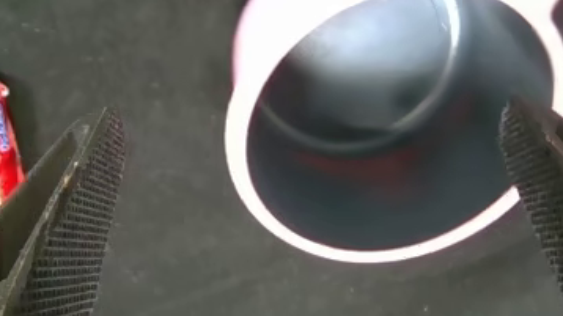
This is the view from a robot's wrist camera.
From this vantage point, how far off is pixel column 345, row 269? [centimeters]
23.3 centimeters.

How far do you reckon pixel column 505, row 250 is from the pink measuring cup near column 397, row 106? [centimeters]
10.5 centimeters.

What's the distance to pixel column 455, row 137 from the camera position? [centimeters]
16.7 centimeters.

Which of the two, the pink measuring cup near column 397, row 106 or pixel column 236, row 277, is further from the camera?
Pixel column 236, row 277.

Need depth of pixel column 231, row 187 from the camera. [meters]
0.196 meters.

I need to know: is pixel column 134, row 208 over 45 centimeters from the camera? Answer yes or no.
No.

